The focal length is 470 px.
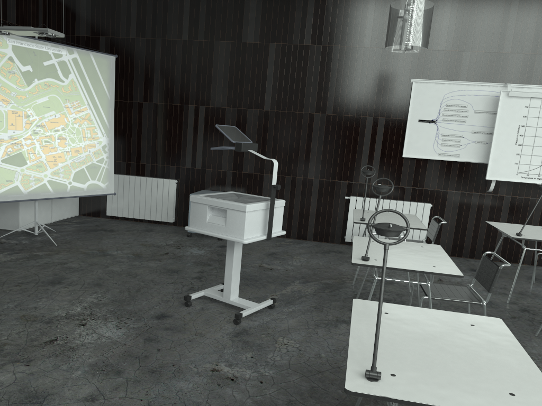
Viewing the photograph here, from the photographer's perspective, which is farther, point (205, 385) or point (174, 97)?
point (174, 97)

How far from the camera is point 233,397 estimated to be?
2607mm

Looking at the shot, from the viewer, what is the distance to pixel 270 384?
2.77m

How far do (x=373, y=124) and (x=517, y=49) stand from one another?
193 centimetres

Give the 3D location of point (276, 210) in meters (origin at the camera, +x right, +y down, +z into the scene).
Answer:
(0.04, 0.06, 3.69)

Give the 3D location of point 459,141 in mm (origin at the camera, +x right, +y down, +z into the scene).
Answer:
(2402, -778, 5976)

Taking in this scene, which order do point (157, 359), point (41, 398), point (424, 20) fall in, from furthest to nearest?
point (424, 20)
point (157, 359)
point (41, 398)

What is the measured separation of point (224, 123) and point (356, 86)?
1865mm

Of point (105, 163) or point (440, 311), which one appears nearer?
point (440, 311)

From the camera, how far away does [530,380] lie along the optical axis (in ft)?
5.43

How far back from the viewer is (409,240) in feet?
16.8

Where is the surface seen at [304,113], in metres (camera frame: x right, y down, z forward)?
(0.45, -1.21, 6.33)

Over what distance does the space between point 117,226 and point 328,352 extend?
4.30m

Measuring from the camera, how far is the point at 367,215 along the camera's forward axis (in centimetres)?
501

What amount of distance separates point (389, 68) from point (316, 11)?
4.00ft

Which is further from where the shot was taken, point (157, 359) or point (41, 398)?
point (157, 359)

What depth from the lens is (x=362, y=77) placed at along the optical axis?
6142mm

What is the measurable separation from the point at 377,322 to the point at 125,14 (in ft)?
20.9

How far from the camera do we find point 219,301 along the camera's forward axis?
4.02 m

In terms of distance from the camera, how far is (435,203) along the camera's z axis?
20.3 feet

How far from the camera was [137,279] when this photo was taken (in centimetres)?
442

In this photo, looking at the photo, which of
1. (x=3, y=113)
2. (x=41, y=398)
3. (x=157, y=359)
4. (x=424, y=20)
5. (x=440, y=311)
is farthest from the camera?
(x=3, y=113)

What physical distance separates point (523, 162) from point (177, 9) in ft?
16.2
